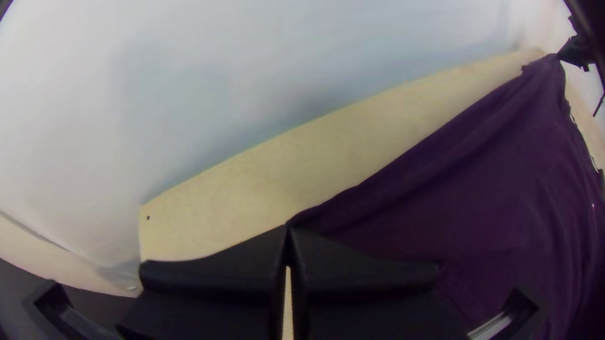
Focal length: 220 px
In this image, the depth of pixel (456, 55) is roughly 27.7 cm.
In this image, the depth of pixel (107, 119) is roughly 17.4 cm.
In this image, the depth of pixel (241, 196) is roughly 24.2 cm.
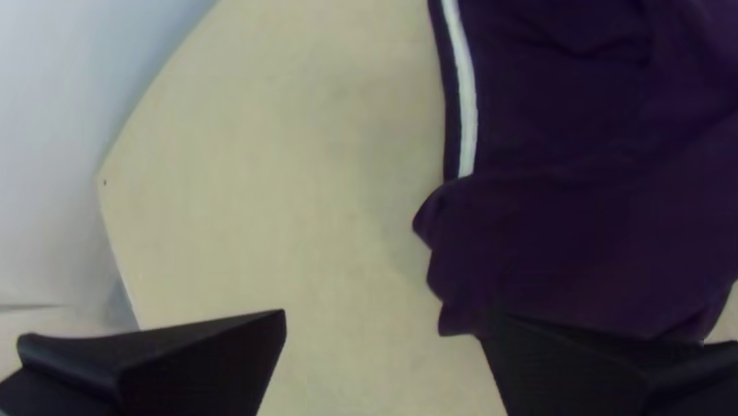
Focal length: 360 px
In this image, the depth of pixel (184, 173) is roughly 28.3 cm.
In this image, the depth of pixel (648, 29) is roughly 14.1 cm.
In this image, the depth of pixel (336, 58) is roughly 23.1 cm.
